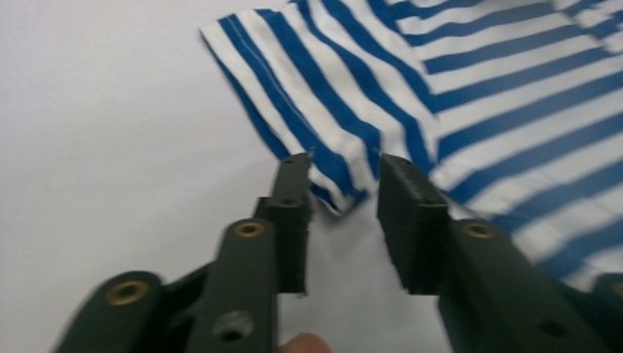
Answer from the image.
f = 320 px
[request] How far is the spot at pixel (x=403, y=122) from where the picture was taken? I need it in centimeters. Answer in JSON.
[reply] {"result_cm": 13.3}
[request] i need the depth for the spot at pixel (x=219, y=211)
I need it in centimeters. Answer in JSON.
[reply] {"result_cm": 11.1}
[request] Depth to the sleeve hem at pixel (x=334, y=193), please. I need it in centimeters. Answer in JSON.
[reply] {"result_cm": 11.4}
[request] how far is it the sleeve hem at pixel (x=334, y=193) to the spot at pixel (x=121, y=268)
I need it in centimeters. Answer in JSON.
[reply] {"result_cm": 7.3}
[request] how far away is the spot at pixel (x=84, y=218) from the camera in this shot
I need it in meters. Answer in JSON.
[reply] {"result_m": 0.106}
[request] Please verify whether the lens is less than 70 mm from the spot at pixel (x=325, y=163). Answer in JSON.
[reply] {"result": false}
